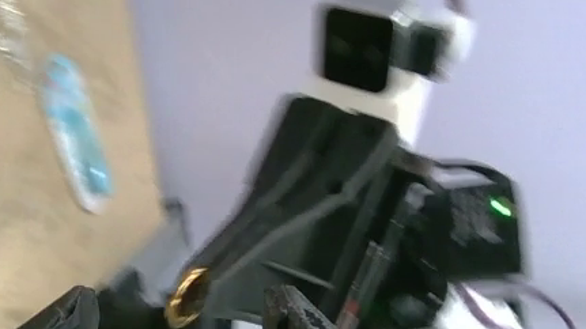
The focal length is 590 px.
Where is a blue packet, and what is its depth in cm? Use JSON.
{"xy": [63, 90], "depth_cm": 58.2}
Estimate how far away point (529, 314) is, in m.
0.791
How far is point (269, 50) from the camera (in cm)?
78.1
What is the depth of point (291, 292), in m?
0.136
